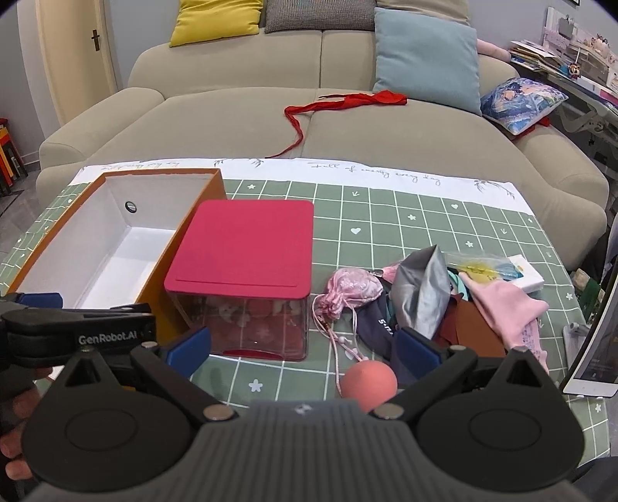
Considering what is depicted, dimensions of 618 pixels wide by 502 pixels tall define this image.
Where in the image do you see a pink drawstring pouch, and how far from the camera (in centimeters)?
(353, 288), 30.7 centimeters

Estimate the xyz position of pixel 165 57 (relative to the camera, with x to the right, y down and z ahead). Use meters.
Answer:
(-0.638, -0.932, 0.973)

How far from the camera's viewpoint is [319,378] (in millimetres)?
273

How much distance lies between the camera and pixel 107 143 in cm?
74.7

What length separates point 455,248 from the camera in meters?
0.395

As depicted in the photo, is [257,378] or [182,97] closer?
[257,378]

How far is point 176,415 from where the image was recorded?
56mm

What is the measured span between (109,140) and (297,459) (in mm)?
1096

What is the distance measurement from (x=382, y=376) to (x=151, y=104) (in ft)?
4.241

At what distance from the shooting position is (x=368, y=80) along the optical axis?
0.958 meters

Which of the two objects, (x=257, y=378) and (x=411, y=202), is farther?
(x=411, y=202)

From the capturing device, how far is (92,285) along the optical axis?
1.122 feet

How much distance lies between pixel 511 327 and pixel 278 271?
0.282 meters

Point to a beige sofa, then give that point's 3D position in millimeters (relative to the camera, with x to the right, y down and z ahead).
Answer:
(232, 116), at (-210, -422, 756)

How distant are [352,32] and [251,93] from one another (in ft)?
1.626

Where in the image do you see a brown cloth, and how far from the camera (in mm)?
(469, 321), 269 mm

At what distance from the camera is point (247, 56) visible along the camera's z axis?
96.3 cm

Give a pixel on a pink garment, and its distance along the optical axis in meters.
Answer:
(510, 309), 0.285 meters

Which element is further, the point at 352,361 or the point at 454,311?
the point at 352,361

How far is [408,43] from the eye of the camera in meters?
0.786

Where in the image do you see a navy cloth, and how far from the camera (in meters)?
[377, 323], 0.288 meters

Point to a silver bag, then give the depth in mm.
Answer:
[423,294], 262 mm

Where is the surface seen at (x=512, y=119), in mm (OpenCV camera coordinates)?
(714, -485, 714)
